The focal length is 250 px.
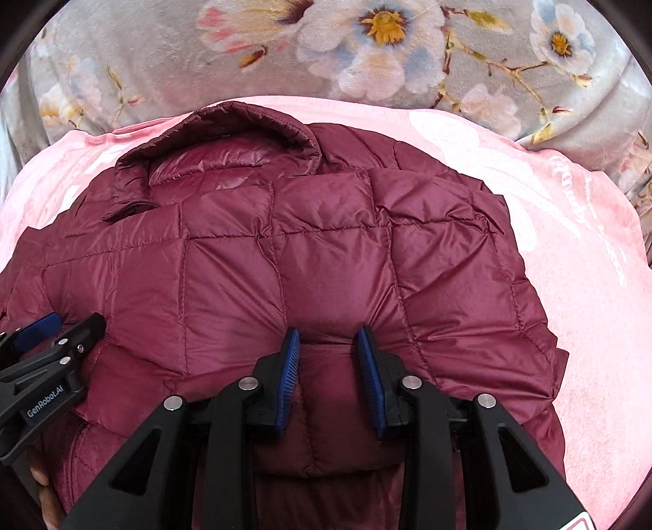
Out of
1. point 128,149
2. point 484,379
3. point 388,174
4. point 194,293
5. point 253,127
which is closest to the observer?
point 484,379

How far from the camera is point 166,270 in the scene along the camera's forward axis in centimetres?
12.5

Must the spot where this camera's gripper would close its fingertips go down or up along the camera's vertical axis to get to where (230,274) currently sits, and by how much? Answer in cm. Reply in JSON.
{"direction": "up", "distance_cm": 3.6}

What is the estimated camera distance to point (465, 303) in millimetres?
106

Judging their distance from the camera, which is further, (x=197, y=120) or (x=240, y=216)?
(x=197, y=120)

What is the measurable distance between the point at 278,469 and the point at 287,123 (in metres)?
0.222

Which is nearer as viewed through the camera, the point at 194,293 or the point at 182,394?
the point at 182,394

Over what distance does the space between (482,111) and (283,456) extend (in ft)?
1.631

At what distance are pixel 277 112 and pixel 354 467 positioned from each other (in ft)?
0.792

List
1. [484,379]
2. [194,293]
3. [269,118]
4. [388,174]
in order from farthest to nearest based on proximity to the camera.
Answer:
[269,118] > [388,174] > [194,293] > [484,379]

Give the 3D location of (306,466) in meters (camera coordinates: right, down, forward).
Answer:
(-0.008, 0.075, 0.078)

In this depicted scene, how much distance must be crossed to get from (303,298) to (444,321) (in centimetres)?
6.6

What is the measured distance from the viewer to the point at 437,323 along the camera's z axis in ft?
0.347

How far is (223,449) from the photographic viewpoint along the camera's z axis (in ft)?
0.156

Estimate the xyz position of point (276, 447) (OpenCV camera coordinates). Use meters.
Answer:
(-0.020, 0.068, 0.081)

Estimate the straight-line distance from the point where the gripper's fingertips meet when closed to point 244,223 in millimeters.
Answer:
82

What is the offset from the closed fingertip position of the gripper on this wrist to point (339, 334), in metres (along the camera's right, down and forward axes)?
(0.004, -0.009, -0.017)

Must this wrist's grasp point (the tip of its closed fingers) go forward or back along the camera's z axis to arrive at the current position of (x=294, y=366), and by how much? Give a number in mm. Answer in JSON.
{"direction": "back", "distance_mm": 32}

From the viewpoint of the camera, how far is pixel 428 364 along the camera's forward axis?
10.0 cm

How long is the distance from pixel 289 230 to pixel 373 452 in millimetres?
115

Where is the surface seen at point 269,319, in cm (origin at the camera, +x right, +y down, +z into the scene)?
(-2.8, 2.2, 11.7)

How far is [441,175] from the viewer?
0.185 meters

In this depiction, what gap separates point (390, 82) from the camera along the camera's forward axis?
0.974ft

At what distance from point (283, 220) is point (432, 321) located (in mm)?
94

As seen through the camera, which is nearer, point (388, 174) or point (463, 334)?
point (463, 334)

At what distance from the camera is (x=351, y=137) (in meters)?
0.196

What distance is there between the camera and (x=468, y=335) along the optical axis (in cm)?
10.2
